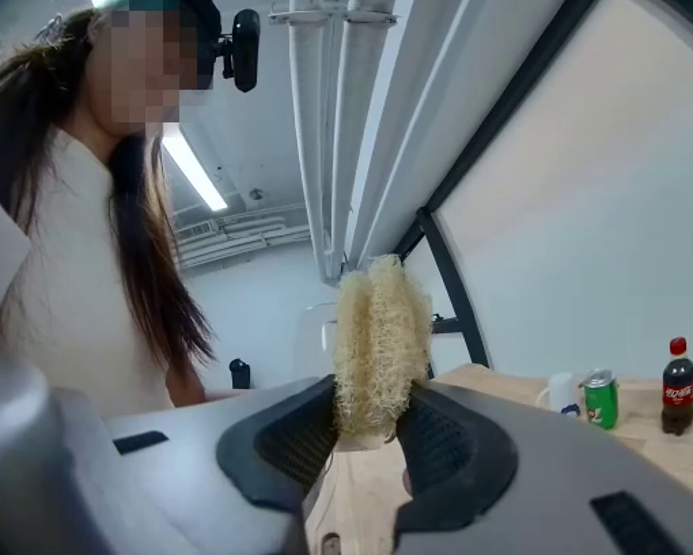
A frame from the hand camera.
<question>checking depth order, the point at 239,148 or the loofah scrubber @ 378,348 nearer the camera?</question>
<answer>loofah scrubber @ 378,348</answer>
